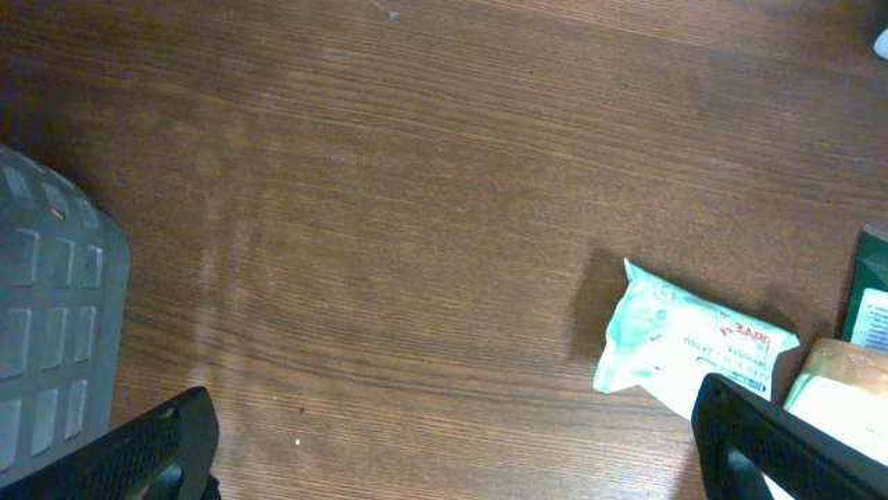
How far must the fingertips go to be at the packet @ (680, 338)?

about 21.8 cm

